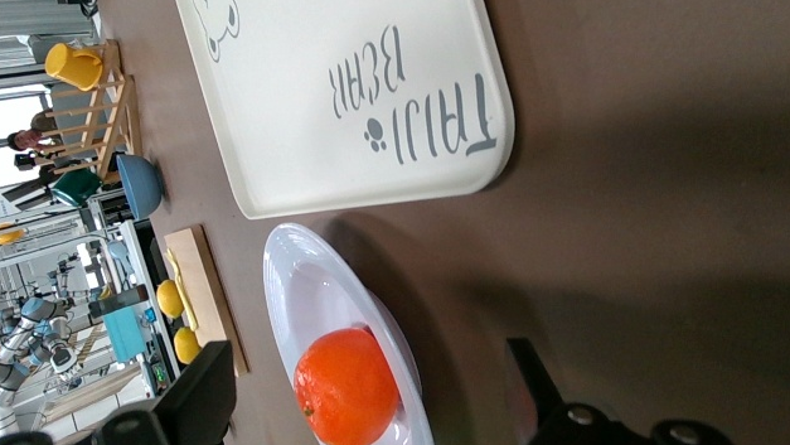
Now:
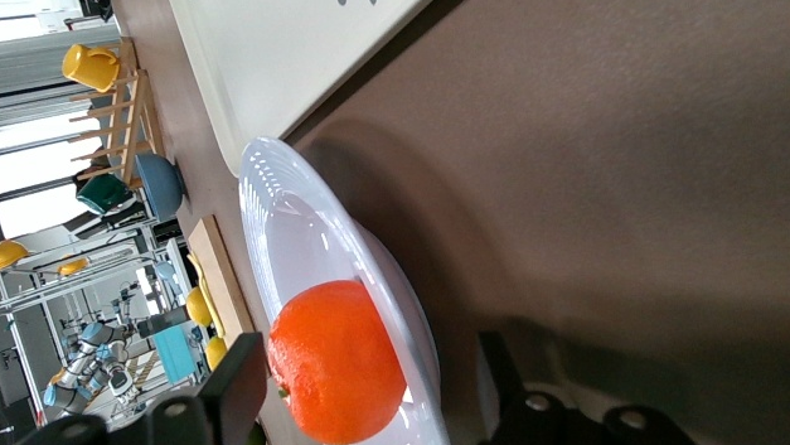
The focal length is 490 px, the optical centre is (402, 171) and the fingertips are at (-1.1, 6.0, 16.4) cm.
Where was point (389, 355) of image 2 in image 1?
[388, 388]
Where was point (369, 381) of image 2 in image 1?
[373, 407]
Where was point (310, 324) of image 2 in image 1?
[332, 365]
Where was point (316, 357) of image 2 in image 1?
[338, 390]
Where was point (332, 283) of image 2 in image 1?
[344, 331]
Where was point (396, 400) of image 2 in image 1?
[389, 419]
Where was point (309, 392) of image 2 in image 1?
[332, 415]
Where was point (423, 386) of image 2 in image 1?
[419, 411]
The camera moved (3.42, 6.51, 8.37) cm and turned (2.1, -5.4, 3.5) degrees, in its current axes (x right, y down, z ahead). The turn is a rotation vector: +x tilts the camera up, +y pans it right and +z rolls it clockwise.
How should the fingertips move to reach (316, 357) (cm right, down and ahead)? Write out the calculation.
In image 1: (338, 390)
Lens distortion: small
Without the rotation = (338, 390) rotated by (-2.1, 5.4, -3.5) degrees = (398, 413)
Shift in x = 398 - 316 = 82 px
Pixels from centre = 398 - 402 = -4 px
Depth = (focal length × move right - pixels from centre × move ahead) / shift = (490 × 3.42 - (-4) × 8.37) / 82 = (1675.8 - (-33.48)) / 82 = 1709.28 / 82 = 20.8 cm
Right of the camera = (x - centre x) × depth / focal length = (316 - 402) × 20.8 / 490 = -3.7 cm
Down from the camera = (y - centre y) × depth / focal length = (357 - 171) × 20.8 / 490 = 7.9 cm
Offset = (right, down, depth) - fingertips = (-3.7, 7.9, 20.8) - (-1.1, 6.0, 16.4) = (-2.6, 1.9, 4.4) cm
Would closing now pinch that exact spot? no
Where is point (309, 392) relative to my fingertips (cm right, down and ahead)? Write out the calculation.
In image 1: (332, 415)
Lens distortion: small
Without the rotation = (332, 415) rotated by (-2.1, 5.4, -3.5) degrees = (393, 438)
Shift in x = 393 - 309 = 84 px
Pixels from centre = 393 - 402 = -9 px
Depth = (focal length × move right - pixels from centre × move ahead) / shift = (490 × 3.42 - (-9) × 8.37) / 84 = (1675.8 - (-75.33)) / 84 = 1751.13 / 84 = 20.8 cm
Right of the camera = (x - centre x) × depth / focal length = (309 - 402) × 20.8 / 490 = -3.9 cm
Down from the camera = (y - centre y) × depth / focal length = (392 - 171) × 20.8 / 490 = 9.4 cm
Offset = (right, down, depth) - fingertips = (-3.9, 9.4, 20.8) - (-1.1, 6.0, 16.4) = (-2.8, 3.4, 4.4) cm
Would closing now pinch that exact spot? no
